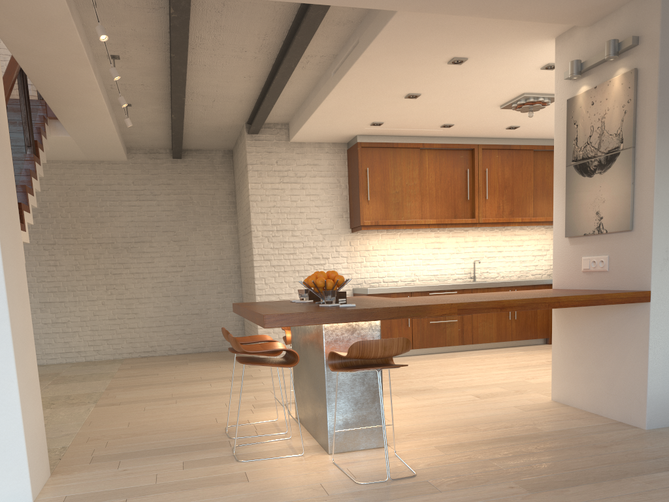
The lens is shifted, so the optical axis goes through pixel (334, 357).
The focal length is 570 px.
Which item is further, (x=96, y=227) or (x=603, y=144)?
(x=96, y=227)

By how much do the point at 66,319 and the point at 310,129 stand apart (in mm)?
4484

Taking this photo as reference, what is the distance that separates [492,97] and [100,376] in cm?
544

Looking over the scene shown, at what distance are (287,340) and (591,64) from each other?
115 inches

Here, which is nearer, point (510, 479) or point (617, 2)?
point (510, 479)

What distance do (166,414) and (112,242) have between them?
446cm

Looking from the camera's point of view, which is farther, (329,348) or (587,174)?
(587,174)

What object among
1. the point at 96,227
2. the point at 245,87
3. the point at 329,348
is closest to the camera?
the point at 329,348

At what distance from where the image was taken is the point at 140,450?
384 centimetres

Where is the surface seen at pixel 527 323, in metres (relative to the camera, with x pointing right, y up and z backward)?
(2.67, 0.47, -7.87)

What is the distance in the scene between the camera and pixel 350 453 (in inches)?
140

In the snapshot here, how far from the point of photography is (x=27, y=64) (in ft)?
14.8

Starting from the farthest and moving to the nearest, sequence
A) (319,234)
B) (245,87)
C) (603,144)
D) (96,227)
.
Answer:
(96,227) → (319,234) → (245,87) → (603,144)

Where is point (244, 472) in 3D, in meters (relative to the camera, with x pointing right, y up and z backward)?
(-0.52, -0.67, -3.29)

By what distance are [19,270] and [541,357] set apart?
5709 millimetres

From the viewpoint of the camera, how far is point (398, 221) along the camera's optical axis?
7336 millimetres

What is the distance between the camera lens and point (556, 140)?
440cm

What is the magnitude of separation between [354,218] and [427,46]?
10.3ft

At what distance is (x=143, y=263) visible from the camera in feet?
27.8

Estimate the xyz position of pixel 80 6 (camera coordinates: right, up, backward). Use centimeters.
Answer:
(-177, 245, -397)

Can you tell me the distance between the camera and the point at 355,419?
3572 millimetres

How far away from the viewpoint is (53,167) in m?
7.98

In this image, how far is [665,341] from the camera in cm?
373
